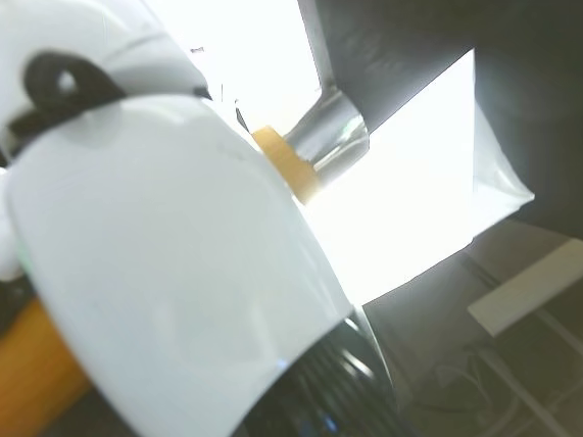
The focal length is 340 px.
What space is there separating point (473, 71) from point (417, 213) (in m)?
0.259

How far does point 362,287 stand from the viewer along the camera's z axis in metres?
0.749

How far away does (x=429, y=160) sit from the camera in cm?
57.0

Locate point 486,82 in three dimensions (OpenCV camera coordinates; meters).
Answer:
(0.312, -0.219, 0.527)

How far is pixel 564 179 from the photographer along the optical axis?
0.629 metres

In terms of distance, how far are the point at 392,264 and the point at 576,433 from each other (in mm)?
1731

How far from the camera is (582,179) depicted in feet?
2.050

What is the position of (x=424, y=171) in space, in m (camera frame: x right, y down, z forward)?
(0.232, -0.083, 0.583)

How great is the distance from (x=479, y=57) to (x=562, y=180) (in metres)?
0.335

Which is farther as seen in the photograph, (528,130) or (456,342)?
(456,342)

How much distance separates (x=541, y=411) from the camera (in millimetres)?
1623

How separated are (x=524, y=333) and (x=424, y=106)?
1973mm

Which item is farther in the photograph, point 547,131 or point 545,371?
point 545,371

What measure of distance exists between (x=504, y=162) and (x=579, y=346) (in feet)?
5.872

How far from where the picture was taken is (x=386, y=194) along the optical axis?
1.955ft

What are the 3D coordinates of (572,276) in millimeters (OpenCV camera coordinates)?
(1567, 318, 1738)

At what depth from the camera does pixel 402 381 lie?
6.559ft

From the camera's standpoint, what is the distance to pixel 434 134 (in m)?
0.540

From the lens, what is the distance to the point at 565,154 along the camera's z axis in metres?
0.593

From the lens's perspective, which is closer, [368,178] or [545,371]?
[368,178]

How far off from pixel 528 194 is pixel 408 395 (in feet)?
5.720
